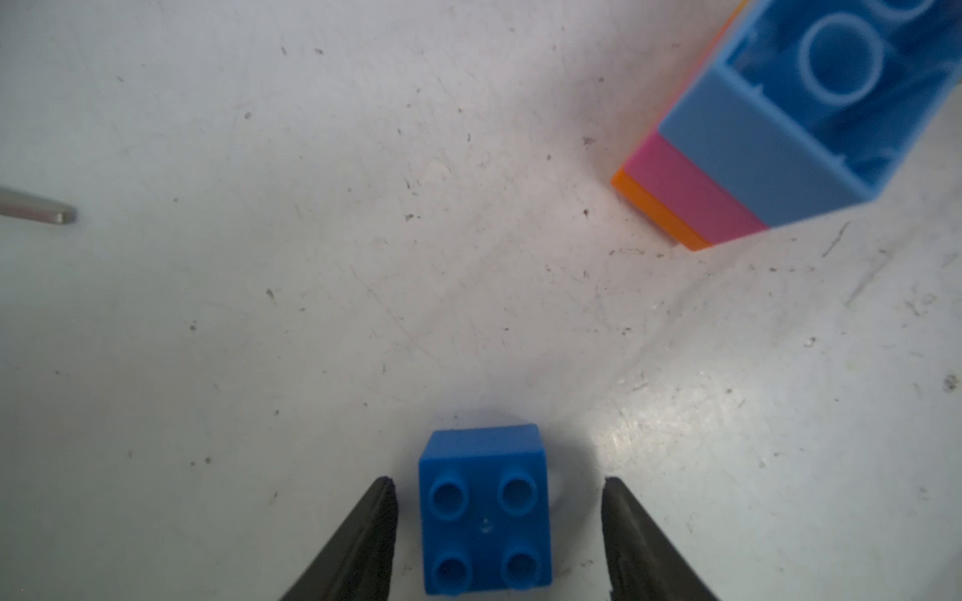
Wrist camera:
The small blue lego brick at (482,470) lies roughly 22 mm from the fingertips.
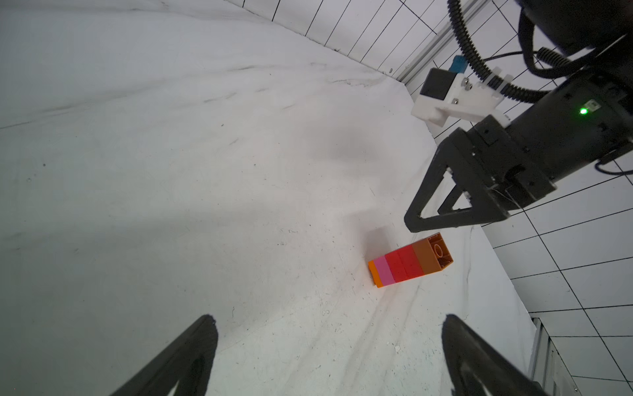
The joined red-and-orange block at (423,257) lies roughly 163 mm from the fingertips.
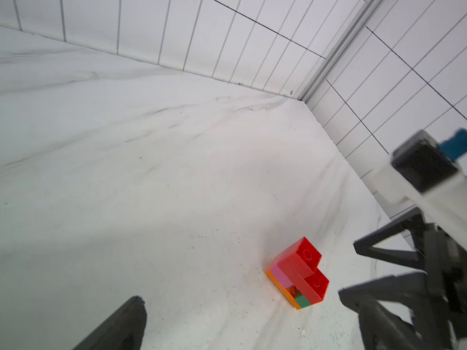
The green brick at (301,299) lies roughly 199 mm from the fingertips.
